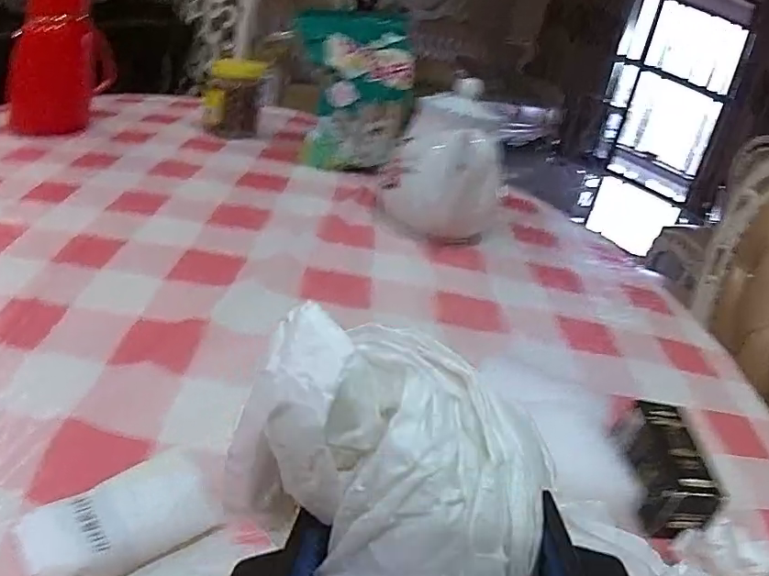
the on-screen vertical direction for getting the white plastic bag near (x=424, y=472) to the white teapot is up
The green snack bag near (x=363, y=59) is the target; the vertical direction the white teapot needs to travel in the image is up.
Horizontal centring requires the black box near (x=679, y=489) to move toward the left.
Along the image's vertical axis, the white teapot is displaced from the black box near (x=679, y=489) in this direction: up.
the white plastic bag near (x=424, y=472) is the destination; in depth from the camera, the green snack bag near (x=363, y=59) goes closer
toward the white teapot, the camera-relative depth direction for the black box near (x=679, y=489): farther
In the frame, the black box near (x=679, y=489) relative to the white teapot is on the right.
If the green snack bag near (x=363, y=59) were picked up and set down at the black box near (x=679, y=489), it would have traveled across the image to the right.
